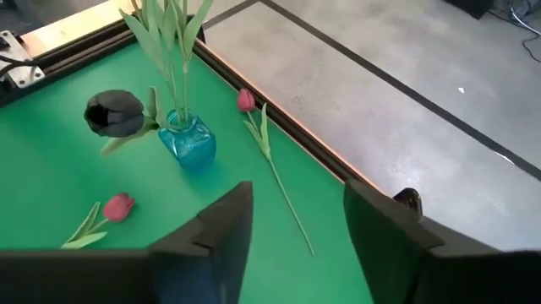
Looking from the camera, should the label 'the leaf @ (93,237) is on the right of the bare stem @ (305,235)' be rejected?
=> Yes
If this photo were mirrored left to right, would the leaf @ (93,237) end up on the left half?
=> No
